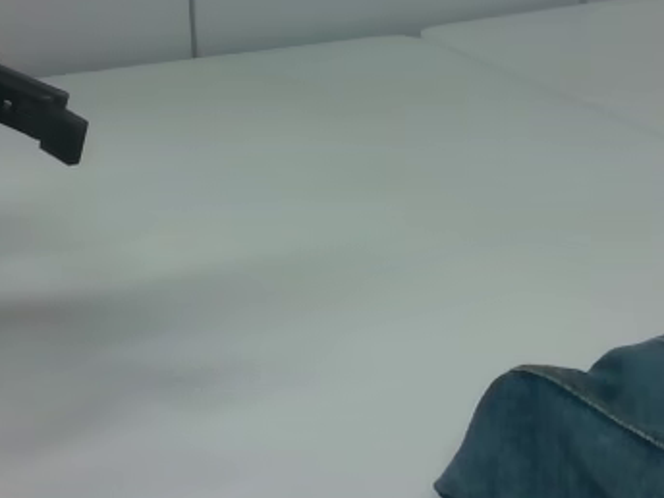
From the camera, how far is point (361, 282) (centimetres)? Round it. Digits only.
57
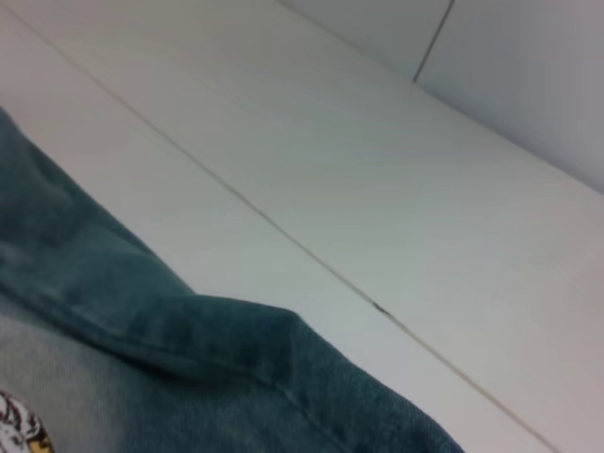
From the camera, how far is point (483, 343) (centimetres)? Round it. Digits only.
39
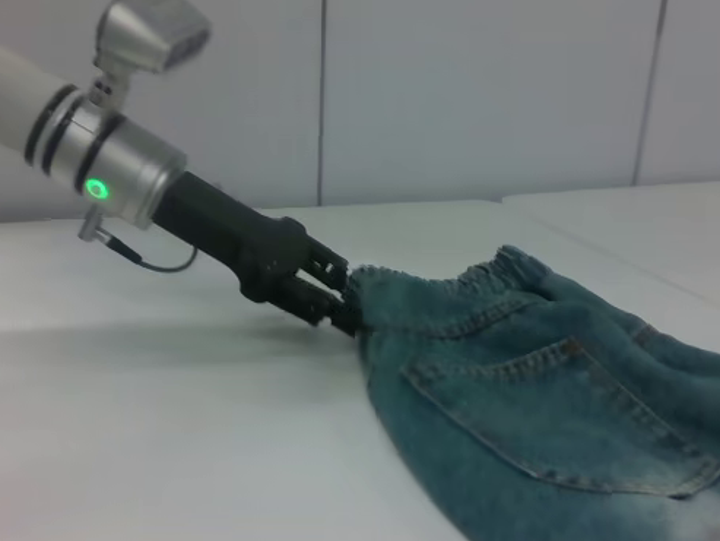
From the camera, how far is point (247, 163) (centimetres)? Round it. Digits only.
91
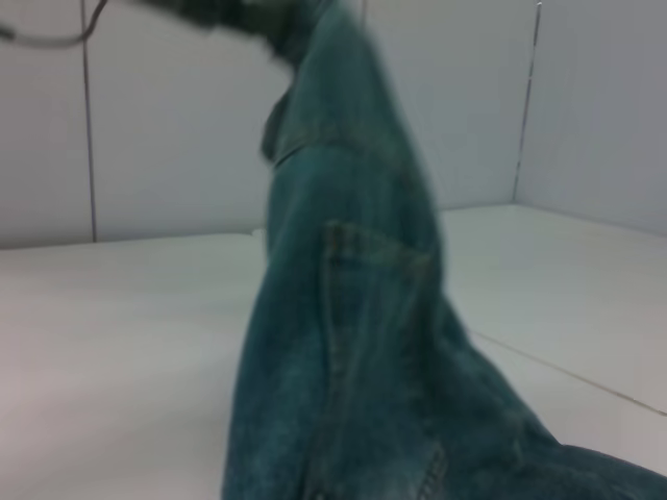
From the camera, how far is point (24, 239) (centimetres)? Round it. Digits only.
75
